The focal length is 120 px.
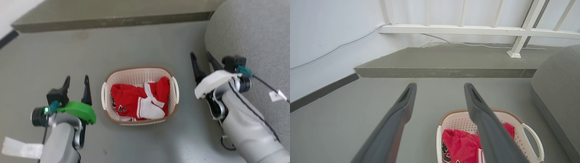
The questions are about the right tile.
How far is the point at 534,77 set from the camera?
544 millimetres

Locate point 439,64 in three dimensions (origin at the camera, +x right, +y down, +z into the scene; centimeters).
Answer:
(2.6, -10.1, 71.6)

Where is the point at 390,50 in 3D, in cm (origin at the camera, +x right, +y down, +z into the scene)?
(-29.5, -20.7, 78.5)

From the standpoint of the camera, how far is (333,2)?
0.465m

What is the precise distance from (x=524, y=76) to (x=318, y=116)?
3.762ft

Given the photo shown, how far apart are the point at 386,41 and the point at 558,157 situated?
0.981 metres

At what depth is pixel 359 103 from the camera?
597 mm

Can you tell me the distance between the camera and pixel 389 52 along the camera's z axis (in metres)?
0.790

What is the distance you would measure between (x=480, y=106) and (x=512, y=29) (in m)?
0.796

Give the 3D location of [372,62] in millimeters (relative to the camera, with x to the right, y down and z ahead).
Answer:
(-374, -113, 717)

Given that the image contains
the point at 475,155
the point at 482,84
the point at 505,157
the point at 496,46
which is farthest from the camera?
the point at 496,46

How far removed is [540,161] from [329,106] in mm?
862

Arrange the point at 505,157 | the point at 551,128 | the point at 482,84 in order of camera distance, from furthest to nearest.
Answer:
the point at 482,84
the point at 551,128
the point at 505,157

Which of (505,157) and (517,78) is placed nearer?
(505,157)

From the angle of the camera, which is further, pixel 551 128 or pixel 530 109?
pixel 530 109

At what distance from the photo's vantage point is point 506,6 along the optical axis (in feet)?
2.615

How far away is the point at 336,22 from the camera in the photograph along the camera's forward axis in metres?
0.510

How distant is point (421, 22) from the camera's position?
2.698 feet

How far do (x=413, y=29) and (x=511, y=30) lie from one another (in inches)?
22.27

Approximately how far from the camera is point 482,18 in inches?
33.53

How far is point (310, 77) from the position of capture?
21.57 inches

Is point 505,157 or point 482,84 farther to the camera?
point 482,84

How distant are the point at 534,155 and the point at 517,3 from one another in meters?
0.925
